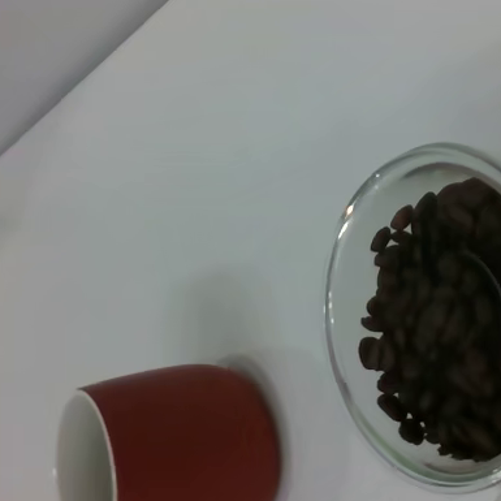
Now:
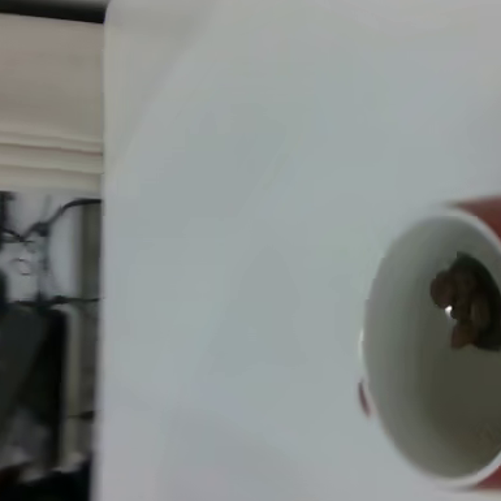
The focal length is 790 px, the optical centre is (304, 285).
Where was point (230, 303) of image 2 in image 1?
[47, 451]
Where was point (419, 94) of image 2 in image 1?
[136, 287]
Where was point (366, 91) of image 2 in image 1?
[109, 285]
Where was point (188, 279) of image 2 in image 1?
[18, 434]
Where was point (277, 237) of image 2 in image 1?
[71, 394]
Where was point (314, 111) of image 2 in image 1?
[83, 298]
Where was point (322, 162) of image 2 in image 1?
[91, 335]
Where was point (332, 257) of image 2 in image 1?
hidden
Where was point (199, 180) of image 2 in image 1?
[18, 352]
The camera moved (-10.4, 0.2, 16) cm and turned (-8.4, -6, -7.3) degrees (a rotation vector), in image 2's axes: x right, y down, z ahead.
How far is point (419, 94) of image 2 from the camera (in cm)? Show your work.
Same point in image 1: (136, 287)
Lens distortion: small
With the camera's turn undone = (136, 287) rotated by (8.4, 6, 7.3) degrees = (228, 155)
Shift in x = 228 - 419 = -191 px
Pixels from centre = 228 - 304 = -76 px
Depth = (focal length × move right - pixels from centre × move ahead) / shift = (790 × (-10.4) - (-76) × 16) / (-191) = (-8216 - (-1216)) / (-191) = -7000 / (-191) = 36.6 cm
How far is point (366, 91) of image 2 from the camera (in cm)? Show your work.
Same point in image 1: (109, 285)
Lens distortion: small
With the camera's turn undone = (109, 285) rotated by (8.4, 6, 7.3) degrees = (202, 150)
Shift in x = 202 - 366 = -164 px
Pixels from centre = 202 - 304 = -102 px
Depth = (focal length × move right - pixels from centre × move ahead) / shift = (790 × (-10.4) - (-102) × 16) / (-164) = (-8216 - (-1632)) / (-164) = -6584 / (-164) = 40.1 cm
